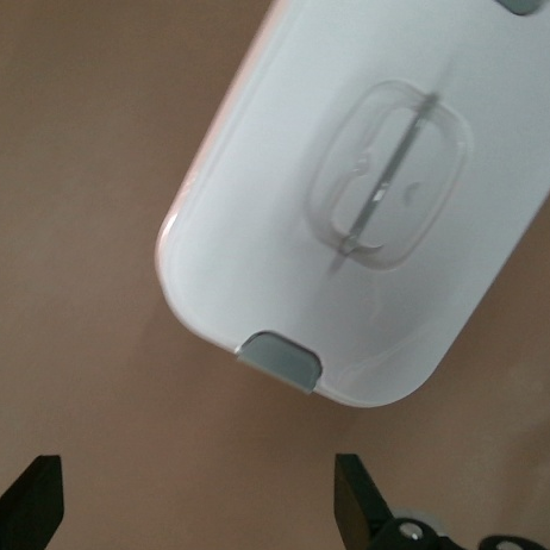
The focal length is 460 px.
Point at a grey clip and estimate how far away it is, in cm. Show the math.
Pixel: (280, 360)
Edges: (245, 341), (320, 376)
Apparent span = sqrt((320 - 245)**2 + (376 - 341)**2) = 83 px
Physical span ~ 6.1 cm
Depth = focal length * physical span / apparent span = 460 * 6.1 / 83 = 33.8 cm
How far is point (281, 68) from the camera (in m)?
0.29
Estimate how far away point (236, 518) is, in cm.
50.9
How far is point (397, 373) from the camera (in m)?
0.35
